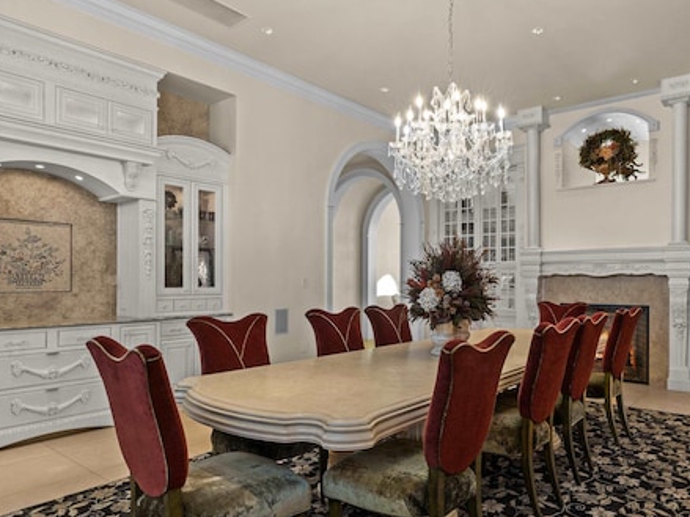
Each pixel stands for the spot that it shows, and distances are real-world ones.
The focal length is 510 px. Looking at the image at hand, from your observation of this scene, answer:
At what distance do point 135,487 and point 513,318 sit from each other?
5.61m

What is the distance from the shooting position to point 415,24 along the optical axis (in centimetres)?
438

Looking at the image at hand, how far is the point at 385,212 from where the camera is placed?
34.2 ft

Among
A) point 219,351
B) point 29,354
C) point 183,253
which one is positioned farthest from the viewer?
point 183,253

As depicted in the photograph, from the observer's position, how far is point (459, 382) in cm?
172

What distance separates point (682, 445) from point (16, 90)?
5274 mm

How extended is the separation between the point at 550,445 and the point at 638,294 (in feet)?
12.5

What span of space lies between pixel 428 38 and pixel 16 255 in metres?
3.82

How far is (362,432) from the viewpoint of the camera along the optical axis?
1653 millimetres

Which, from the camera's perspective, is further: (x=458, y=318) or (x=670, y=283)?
(x=670, y=283)

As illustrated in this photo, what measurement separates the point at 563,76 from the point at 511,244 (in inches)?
89.3

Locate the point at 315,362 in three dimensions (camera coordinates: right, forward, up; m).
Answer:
(-0.16, 2.85, -0.58)

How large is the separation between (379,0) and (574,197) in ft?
11.6

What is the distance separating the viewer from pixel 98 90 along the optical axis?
14.0ft

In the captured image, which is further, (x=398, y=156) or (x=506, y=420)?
(x=398, y=156)

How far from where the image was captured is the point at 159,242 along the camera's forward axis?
464 cm

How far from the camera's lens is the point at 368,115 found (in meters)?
6.56

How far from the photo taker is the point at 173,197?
4815 mm

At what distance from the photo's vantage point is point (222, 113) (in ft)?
17.6

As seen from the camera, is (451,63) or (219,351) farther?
(451,63)

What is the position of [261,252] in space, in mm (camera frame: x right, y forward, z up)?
(-829, 5381, 54)

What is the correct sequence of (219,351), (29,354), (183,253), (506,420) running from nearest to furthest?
1. (506,420)
2. (219,351)
3. (29,354)
4. (183,253)

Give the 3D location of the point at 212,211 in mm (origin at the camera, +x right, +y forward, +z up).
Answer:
(-1224, 5056, 436)
